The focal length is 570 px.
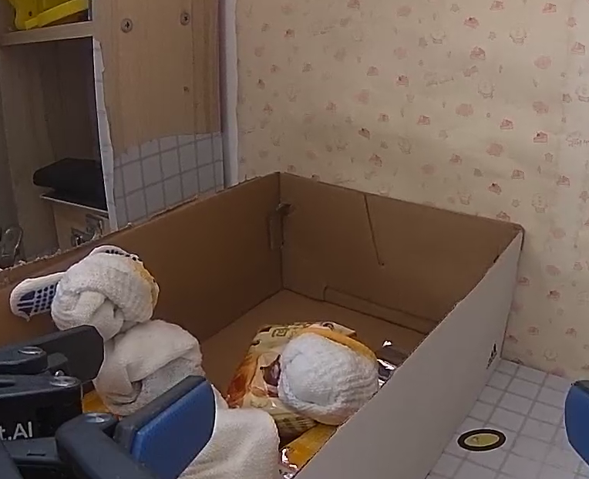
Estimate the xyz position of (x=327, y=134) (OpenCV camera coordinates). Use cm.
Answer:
(2.6, -8.6, 47.0)

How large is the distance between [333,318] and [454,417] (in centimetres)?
16.7

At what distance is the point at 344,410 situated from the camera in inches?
12.08

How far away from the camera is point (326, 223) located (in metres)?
0.494

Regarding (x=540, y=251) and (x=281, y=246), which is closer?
(x=540, y=251)

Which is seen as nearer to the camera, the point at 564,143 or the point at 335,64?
the point at 564,143

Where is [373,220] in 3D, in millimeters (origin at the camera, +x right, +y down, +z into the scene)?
(64, -16, 464)

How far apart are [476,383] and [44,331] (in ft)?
0.959

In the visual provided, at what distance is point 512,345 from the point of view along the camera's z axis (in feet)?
1.442

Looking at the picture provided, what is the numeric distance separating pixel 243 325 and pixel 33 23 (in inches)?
13.59

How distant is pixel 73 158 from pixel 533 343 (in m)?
0.497

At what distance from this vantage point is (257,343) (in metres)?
0.401

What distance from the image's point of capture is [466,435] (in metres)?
0.369

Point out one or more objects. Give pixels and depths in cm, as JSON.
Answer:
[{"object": "counter", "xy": [547, 440], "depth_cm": 35.3}]

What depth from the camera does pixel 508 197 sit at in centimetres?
39.6

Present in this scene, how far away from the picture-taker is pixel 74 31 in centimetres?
42.9

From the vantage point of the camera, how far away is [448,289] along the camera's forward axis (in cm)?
44.4

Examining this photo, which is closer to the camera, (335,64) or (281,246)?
(335,64)
